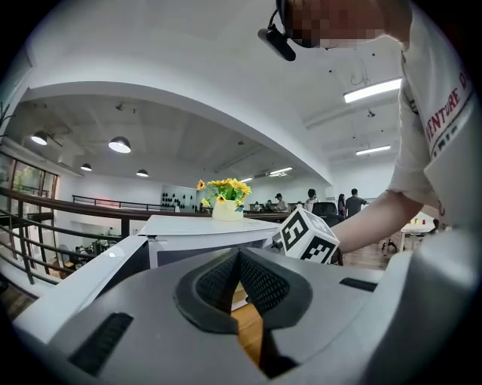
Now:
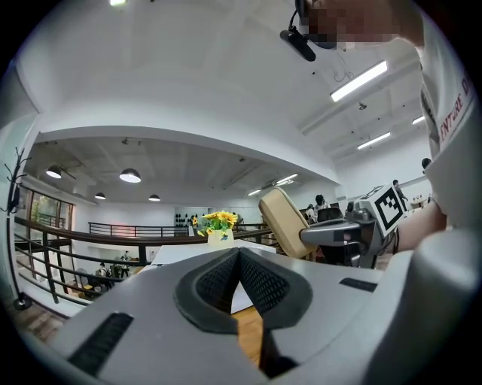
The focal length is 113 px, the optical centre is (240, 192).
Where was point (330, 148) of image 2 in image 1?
[329, 148]
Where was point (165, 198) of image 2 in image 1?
[153, 174]
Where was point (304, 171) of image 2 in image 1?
[302, 165]
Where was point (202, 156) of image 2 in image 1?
[198, 133]
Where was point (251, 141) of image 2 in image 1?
[257, 123]
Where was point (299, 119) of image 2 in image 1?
[305, 113]
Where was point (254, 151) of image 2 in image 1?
[258, 133]
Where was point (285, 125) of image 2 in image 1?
[291, 115]
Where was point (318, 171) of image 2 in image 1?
[315, 167]
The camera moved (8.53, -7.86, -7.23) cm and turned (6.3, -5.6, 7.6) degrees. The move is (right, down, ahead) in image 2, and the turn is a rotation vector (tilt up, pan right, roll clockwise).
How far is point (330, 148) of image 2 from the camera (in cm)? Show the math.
In image 1: (329, 148)
Lens distortion: too large to triangulate
Depth ~ 291.8 cm
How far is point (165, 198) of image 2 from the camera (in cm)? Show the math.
In image 1: (153, 174)
Lens distortion: too large to triangulate
Depth ~ 450.9 cm
